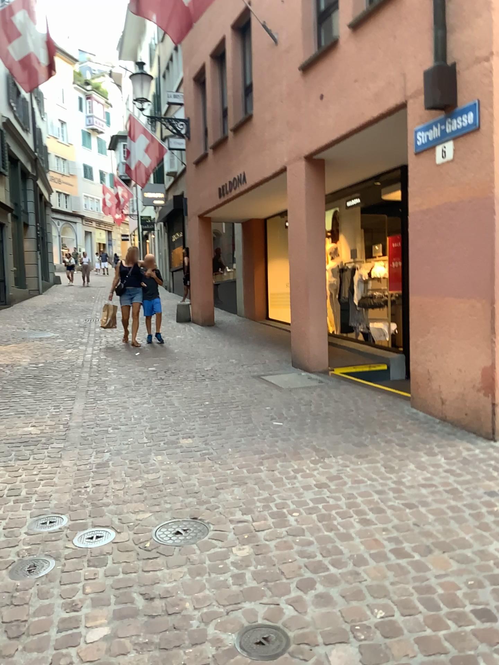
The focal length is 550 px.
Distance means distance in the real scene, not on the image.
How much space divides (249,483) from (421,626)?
59.1 inches

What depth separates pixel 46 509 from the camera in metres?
3.09

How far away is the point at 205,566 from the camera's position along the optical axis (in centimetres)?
245

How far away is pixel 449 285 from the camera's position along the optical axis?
4.45 meters

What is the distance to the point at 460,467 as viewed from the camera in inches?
137

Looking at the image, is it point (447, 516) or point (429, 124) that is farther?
point (429, 124)

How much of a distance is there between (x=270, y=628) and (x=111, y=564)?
0.84 m

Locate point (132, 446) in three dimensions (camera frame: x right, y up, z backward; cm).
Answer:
(-86, -90, -409)

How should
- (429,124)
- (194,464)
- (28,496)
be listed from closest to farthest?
(28,496)
(194,464)
(429,124)

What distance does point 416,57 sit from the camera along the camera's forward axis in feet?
14.9

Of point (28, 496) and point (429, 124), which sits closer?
point (28, 496)

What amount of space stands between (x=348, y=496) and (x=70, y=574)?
60.0 inches

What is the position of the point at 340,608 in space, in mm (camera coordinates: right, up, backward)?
(358, -1100, -2143)

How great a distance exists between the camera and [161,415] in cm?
486

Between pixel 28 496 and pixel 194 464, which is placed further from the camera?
pixel 194 464

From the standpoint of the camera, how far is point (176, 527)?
9.26 ft

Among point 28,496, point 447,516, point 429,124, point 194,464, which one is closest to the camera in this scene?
point 447,516

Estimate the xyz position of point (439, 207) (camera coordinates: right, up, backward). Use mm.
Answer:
(1539, 947, -4445)

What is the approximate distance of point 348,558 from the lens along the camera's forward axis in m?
2.47

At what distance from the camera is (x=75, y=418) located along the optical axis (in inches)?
189

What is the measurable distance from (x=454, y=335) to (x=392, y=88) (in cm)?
229

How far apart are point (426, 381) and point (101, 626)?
335 centimetres

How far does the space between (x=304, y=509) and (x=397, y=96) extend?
372cm
